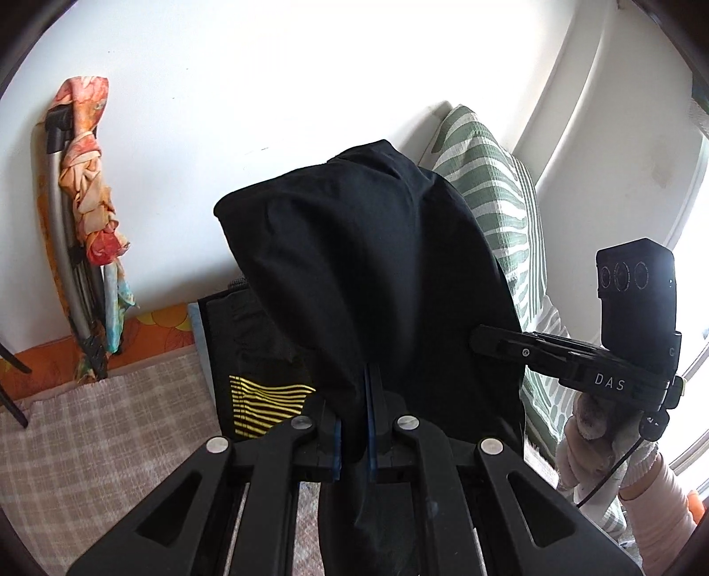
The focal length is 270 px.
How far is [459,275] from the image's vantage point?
170mm

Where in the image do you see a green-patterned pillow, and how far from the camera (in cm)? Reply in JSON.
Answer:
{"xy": [501, 191], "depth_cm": 42.0}

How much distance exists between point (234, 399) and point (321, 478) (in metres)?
0.200

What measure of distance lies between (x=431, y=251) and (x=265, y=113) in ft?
0.836

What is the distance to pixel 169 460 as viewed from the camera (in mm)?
203

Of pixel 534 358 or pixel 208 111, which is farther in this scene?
pixel 208 111

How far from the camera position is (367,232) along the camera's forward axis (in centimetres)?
13.3

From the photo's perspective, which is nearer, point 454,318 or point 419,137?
point 454,318

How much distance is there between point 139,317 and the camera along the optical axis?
0.312m

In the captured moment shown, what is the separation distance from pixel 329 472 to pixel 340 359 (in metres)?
0.043

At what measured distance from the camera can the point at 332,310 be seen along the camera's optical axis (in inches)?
4.39

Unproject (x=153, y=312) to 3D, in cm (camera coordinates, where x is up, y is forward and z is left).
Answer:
(-2.0, 33.0, 29.6)

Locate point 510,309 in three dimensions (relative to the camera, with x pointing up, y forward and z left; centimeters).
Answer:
(-0.7, 16.4, -10.9)

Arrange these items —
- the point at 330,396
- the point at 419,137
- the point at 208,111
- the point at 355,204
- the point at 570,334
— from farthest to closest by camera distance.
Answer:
the point at 570,334
the point at 419,137
the point at 208,111
the point at 355,204
the point at 330,396

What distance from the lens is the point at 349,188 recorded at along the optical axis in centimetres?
13.2

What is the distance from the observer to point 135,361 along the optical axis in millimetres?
265

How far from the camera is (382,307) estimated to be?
0.131 meters

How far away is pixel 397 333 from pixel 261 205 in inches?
3.47
